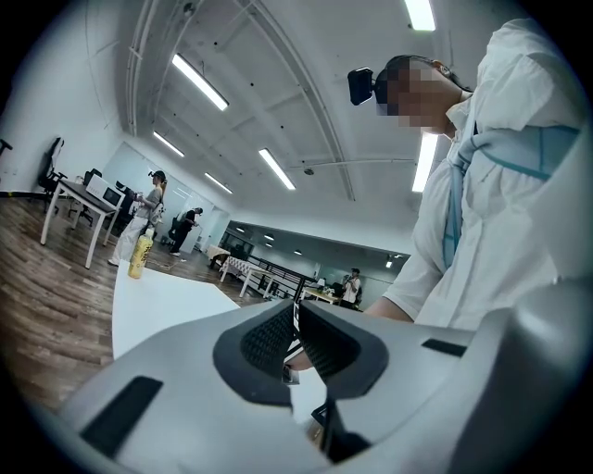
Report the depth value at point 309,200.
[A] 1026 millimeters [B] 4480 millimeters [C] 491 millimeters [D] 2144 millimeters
[B]
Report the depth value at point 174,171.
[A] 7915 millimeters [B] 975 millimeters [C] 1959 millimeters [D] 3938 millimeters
[D]
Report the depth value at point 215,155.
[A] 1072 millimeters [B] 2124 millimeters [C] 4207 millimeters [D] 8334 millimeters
[C]
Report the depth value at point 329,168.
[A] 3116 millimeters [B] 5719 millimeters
[A]
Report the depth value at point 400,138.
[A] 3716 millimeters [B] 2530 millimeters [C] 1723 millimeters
[C]
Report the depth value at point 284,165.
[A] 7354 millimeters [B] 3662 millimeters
[B]
